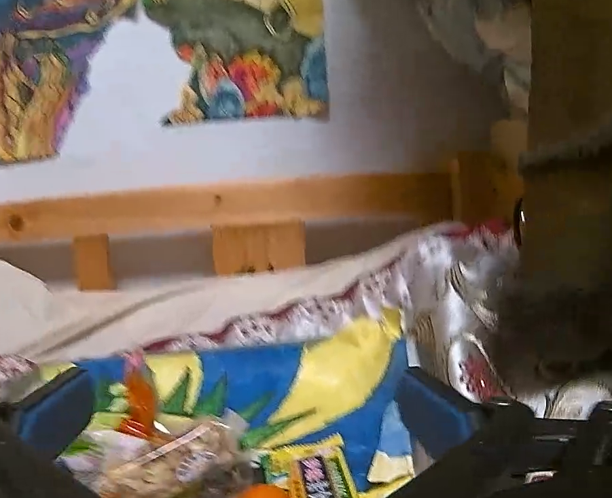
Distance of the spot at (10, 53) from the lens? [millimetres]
630
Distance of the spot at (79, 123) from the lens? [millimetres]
662
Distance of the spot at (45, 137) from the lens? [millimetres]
658
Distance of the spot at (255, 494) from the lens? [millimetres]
229
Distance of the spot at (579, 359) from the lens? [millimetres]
279
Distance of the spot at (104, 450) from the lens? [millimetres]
287
